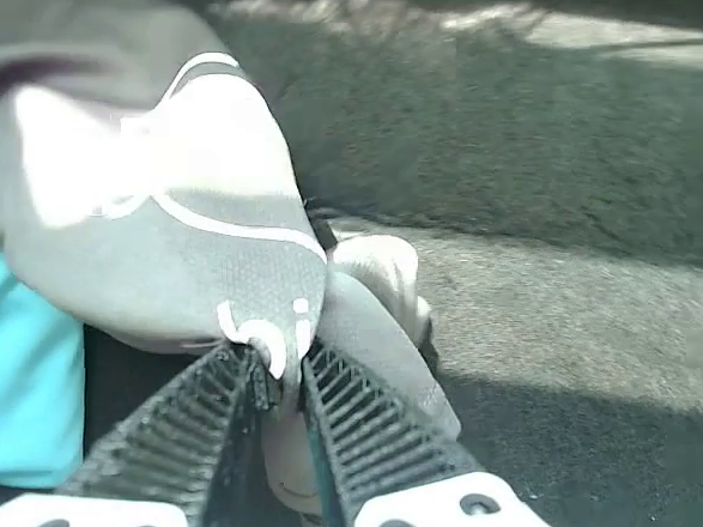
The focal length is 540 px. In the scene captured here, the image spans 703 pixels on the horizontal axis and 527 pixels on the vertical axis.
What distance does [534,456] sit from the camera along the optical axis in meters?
0.295

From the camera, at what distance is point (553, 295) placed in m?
0.290

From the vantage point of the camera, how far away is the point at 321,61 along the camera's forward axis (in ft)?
0.910

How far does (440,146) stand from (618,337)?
136mm

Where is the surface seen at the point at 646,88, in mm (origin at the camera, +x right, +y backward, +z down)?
(148, -282, -88)

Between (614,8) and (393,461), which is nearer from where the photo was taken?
(393,461)

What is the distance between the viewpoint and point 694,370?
0.293 metres

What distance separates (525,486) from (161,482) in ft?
0.854

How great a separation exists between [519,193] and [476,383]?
0.102 meters

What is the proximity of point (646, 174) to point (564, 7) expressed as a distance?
9.3 cm

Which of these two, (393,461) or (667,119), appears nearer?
(393,461)

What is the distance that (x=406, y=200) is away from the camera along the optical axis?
0.284 m

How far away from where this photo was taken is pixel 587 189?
0.286m

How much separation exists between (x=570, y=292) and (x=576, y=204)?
0.150 feet

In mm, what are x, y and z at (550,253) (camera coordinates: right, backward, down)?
(103, -288, -5)

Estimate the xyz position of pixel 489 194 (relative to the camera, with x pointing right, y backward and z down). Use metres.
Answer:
(0.071, -0.285, -0.036)

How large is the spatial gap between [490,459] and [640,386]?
0.284 ft

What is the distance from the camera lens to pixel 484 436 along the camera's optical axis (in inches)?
11.59

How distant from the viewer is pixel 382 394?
0.341ft

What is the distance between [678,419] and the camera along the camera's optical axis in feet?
0.965
